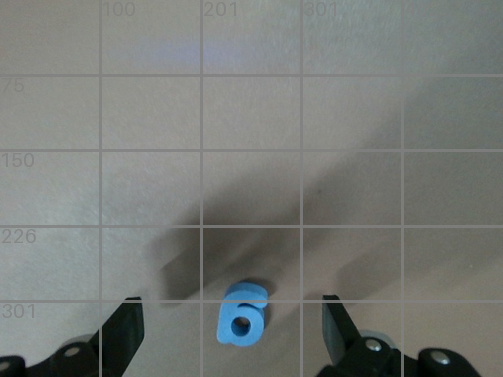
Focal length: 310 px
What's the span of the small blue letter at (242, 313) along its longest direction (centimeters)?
3.4 cm
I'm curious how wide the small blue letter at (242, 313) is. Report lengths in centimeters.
2.3 cm
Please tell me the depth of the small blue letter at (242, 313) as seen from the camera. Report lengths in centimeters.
15.4 cm
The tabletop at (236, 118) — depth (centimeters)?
14.1 cm
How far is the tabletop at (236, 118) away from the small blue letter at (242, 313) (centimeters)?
9.7 cm
